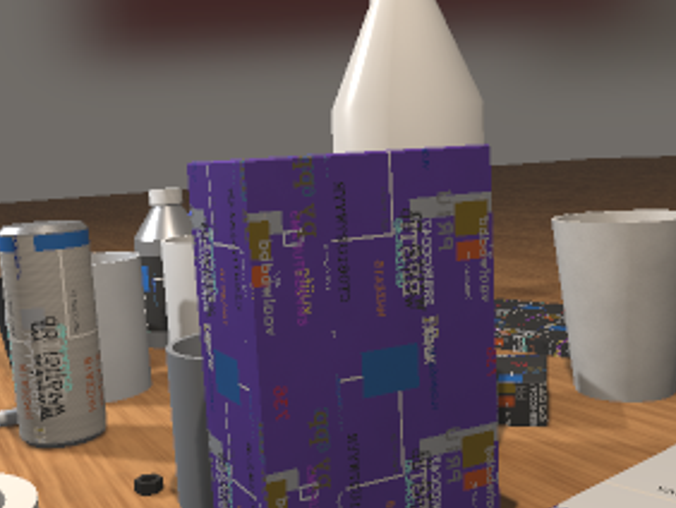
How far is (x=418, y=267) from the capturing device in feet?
1.094

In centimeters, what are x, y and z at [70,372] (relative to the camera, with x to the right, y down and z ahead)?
(-15.9, 7.0, 50.7)

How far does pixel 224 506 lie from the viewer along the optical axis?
0.353 metres

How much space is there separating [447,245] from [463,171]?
29 mm

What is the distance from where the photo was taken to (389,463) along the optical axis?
33.4 cm

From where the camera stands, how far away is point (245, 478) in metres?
0.327

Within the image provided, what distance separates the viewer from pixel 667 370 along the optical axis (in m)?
0.550

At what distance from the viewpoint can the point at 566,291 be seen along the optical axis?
1.859ft

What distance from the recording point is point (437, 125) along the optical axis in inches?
16.11

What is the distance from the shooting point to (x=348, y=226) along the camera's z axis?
0.317 meters

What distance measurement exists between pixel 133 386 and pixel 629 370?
0.338 meters

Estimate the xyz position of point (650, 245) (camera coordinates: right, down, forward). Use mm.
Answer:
(186, -5, 527)

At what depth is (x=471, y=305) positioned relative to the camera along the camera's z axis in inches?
13.66

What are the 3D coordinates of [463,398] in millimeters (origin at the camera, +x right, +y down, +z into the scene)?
(50, 58, 349)
